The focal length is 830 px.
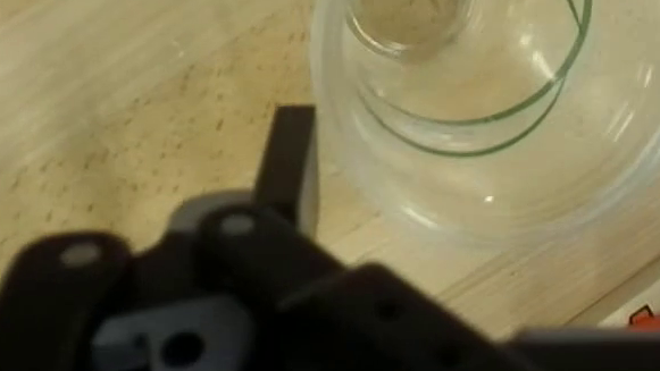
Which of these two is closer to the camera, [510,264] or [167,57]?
[167,57]

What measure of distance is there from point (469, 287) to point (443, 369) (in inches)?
9.39

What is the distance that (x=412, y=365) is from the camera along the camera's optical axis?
0.262ft

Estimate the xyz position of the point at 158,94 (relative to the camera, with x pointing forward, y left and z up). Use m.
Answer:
(0.276, 0.055, 0.030)

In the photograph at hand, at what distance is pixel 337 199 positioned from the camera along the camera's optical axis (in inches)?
11.61

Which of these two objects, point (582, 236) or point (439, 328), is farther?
point (582, 236)

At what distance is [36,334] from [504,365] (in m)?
0.050

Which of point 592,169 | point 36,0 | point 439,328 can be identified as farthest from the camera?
point 592,169

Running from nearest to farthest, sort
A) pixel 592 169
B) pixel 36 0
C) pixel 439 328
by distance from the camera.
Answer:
pixel 439 328 → pixel 36 0 → pixel 592 169

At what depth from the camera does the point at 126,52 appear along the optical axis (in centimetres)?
27.1

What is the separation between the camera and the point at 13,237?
0.285 metres

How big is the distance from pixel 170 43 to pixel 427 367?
0.211 meters

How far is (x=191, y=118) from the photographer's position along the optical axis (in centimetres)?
28.0

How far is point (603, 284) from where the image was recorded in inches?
12.72

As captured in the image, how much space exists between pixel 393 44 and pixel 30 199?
0.129m

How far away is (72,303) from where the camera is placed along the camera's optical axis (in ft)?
0.326

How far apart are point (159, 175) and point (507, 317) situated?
140mm

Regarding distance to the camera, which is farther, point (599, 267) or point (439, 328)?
point (599, 267)

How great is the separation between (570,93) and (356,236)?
0.305 feet

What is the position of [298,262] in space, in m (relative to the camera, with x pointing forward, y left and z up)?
(0.103, 0.004, -0.009)

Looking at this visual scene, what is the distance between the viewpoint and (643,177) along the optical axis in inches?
12.08

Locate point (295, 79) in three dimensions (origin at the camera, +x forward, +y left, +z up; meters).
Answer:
(0.280, 0.011, 0.036)

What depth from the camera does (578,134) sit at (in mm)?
299
